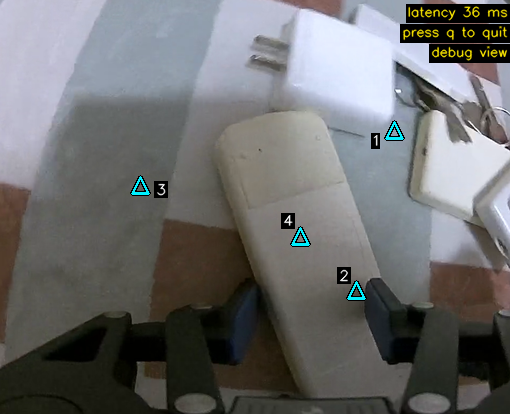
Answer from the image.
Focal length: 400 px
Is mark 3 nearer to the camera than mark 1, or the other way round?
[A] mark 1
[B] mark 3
[B]
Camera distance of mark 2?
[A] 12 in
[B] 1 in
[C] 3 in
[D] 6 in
[D]
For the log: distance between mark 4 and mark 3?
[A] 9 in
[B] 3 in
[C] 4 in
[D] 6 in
[B]
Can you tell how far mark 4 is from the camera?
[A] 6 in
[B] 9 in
[A]
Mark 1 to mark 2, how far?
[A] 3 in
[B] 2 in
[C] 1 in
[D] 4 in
[D]
